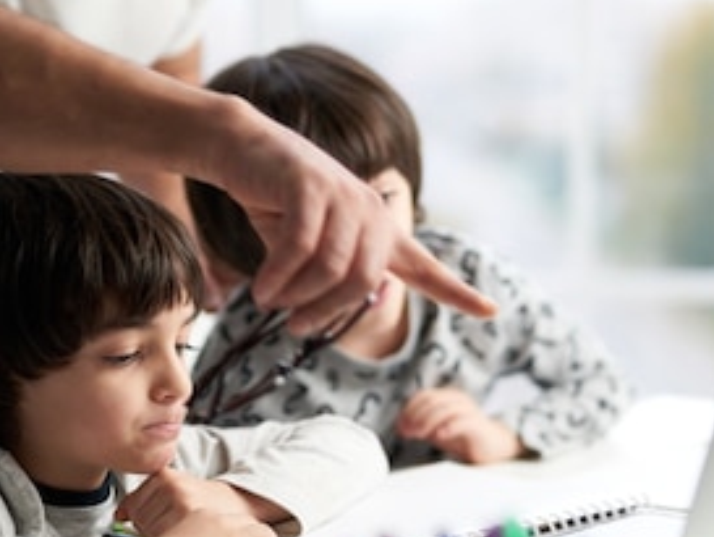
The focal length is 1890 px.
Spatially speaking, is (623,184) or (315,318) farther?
(623,184)

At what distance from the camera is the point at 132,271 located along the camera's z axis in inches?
53.5

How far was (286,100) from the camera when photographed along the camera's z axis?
6.41 feet

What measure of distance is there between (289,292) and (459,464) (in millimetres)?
713

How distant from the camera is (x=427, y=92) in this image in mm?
3240

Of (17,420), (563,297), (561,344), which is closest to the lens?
(17,420)

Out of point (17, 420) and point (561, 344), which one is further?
point (561, 344)

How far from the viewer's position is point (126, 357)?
1367mm

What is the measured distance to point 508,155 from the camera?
3210 mm

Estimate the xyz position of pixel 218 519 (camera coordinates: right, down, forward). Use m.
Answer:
(-0.10, 0.17, 1.32)

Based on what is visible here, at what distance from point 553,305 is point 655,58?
1273 mm

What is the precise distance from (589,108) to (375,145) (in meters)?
1.30

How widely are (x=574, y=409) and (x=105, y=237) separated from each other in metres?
0.64

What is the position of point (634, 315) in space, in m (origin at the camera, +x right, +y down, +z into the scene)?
(0.47, 0.08, 3.18)

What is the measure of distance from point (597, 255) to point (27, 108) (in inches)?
82.4

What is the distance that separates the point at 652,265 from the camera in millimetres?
3206

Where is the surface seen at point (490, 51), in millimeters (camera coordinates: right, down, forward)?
(226, -368, 3198)

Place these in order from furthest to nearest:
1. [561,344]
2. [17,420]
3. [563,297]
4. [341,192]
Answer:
1. [563,297]
2. [561,344]
3. [17,420]
4. [341,192]

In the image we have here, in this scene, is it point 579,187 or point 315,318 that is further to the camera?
point 579,187

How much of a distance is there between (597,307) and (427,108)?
0.45m

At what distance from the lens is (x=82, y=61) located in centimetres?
119

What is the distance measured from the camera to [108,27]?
2.03 meters

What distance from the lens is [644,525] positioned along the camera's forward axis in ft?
4.75
